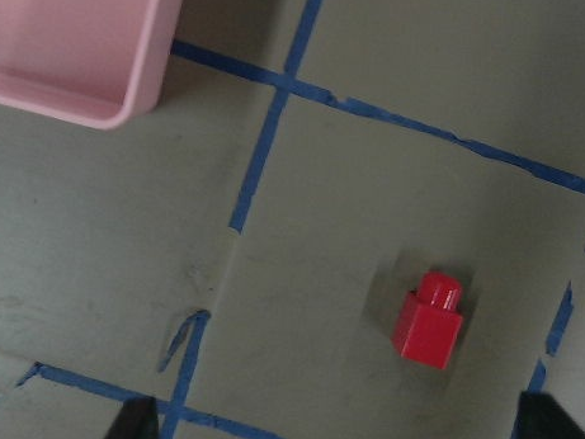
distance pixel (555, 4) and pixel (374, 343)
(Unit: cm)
25.7 cm
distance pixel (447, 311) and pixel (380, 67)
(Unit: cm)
16.5 cm
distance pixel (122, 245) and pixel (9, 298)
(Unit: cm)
8.6 cm
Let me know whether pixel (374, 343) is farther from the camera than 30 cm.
yes
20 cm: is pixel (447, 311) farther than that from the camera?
yes
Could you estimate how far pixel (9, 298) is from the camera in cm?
40.3 cm
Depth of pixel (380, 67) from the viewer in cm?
38.6 cm
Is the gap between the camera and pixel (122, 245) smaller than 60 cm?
yes
